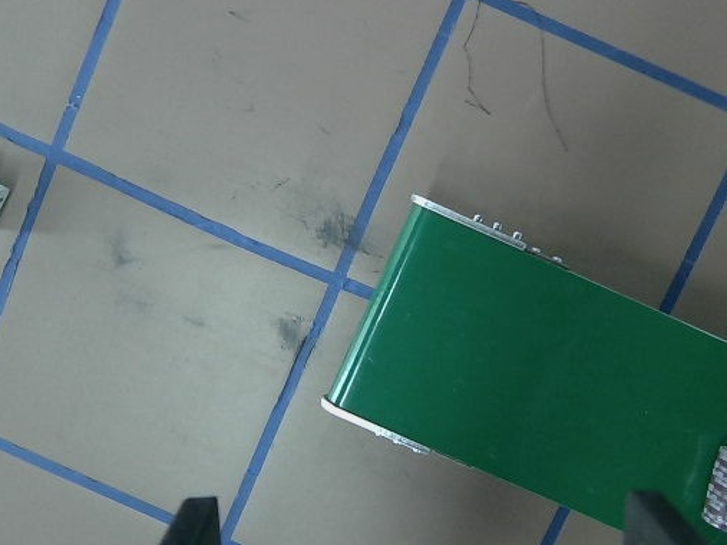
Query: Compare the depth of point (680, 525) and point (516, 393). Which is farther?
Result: point (516, 393)
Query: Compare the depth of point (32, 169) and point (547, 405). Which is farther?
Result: point (32, 169)
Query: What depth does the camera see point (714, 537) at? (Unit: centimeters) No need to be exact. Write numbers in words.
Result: forty-six centimetres
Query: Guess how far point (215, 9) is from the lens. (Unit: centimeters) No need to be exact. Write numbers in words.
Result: fifty centimetres
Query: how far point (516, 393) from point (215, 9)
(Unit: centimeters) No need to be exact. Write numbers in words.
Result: thirty-six centimetres
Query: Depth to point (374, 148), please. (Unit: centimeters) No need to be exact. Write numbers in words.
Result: fifty-one centimetres
